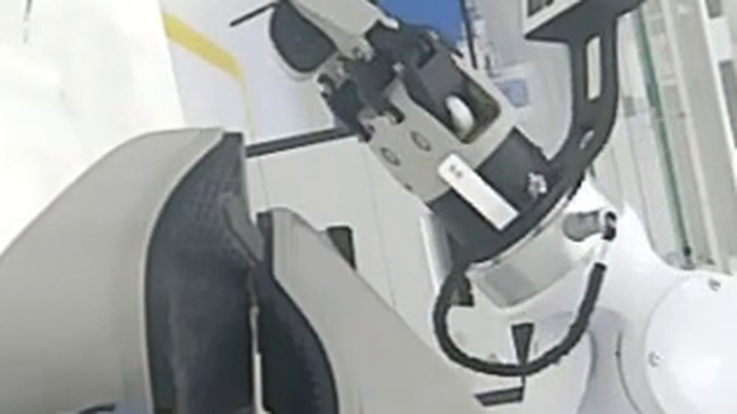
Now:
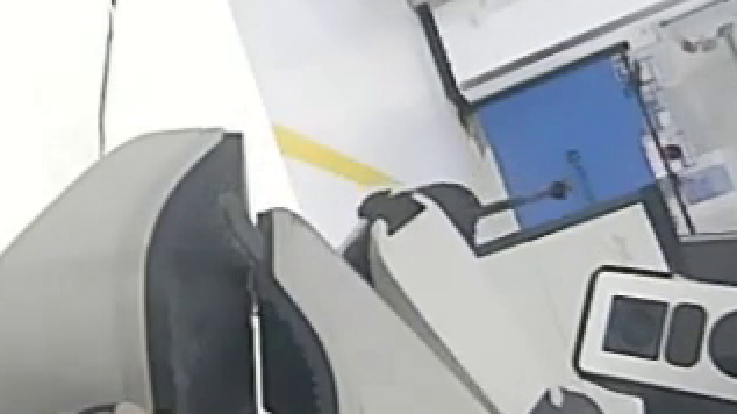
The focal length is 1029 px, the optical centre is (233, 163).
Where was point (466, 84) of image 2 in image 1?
out of view
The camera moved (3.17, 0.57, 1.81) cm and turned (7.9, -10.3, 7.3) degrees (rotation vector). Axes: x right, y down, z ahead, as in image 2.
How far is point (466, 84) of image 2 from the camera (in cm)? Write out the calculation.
Same point in image 1: out of view, so can't triangulate
Depth by eye ≈ 347.5 cm
